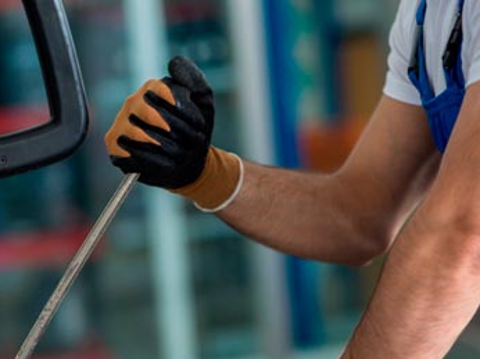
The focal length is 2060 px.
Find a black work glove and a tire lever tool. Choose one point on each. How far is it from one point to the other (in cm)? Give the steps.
Black work glove: at (174, 137), depth: about 238.7 cm
Tire lever tool: at (60, 295), depth: about 212.3 cm
Gap across the image: about 23.2 cm
Depth gap = 238.7 - 212.3 = 26.4 cm
Distance = sqrt(gap across the image^2 + depth gap^2) = sqrt(23.2^2 + 26.4^2) = 35.1 cm
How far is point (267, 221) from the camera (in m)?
2.54
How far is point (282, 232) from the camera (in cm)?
256.5
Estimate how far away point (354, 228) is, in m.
2.58
